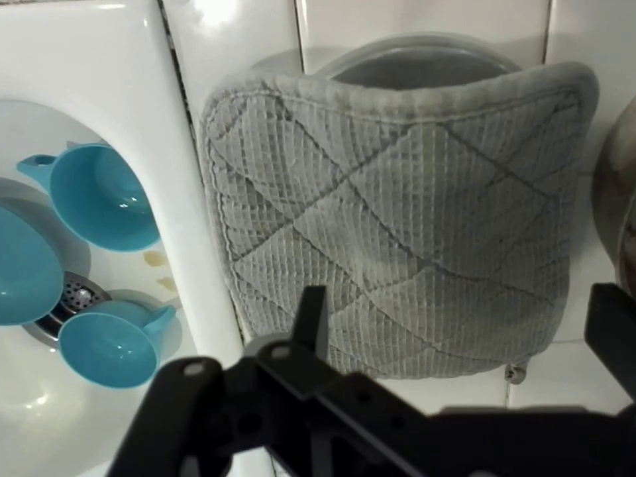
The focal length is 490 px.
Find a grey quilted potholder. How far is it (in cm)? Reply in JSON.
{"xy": [387, 218], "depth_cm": 18.2}
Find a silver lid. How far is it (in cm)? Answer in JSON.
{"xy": [416, 67], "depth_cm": 19.7}
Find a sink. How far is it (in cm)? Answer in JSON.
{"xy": [187, 264], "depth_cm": 26.7}
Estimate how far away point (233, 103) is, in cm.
18.6
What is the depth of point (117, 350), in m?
0.522
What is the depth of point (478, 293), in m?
0.221
